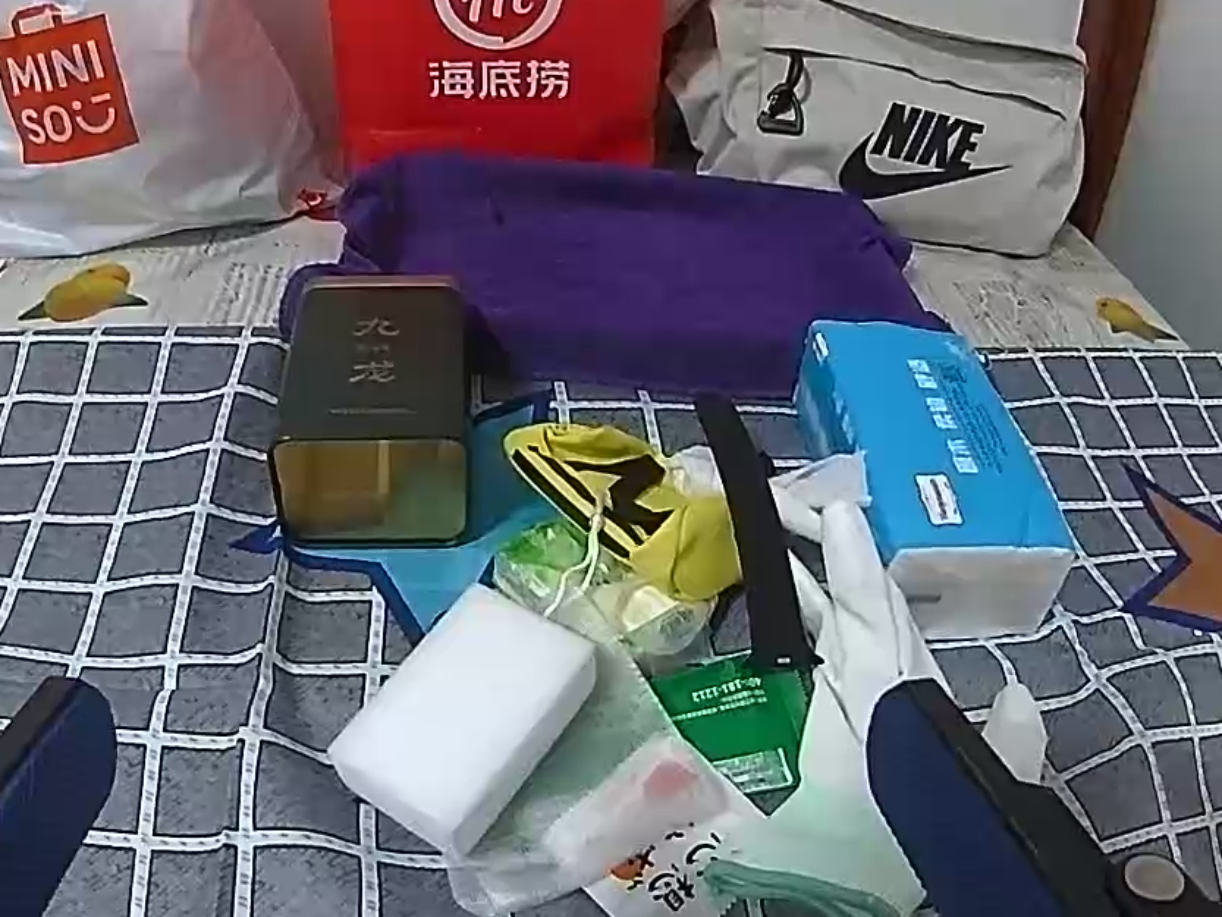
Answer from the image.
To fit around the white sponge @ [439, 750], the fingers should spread 5.4 cm.
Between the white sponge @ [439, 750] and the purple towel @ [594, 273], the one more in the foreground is the white sponge.
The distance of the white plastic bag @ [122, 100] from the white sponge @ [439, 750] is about 42.6 cm.
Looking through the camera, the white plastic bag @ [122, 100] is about 48.8 cm away.
